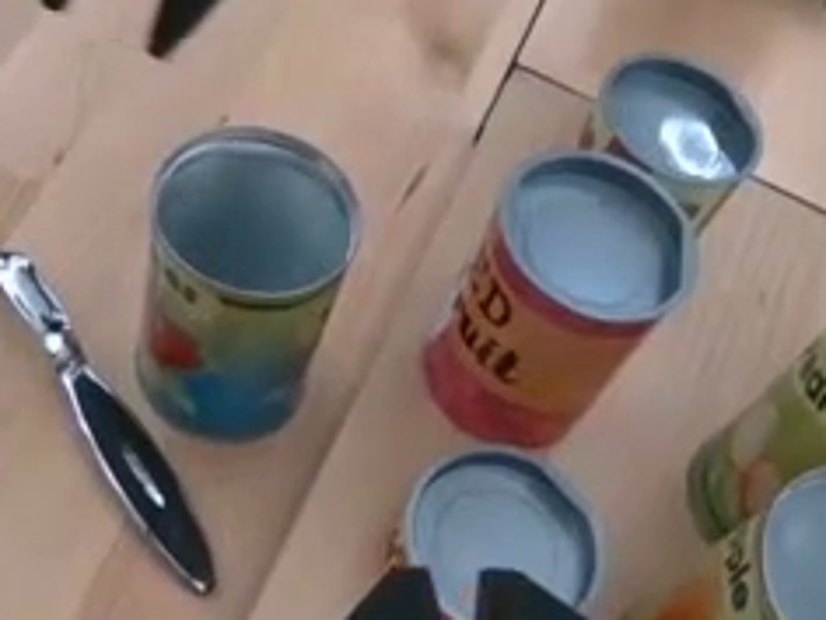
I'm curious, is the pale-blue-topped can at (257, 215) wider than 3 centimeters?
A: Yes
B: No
A
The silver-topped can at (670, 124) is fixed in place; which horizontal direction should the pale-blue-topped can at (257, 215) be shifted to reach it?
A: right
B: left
A
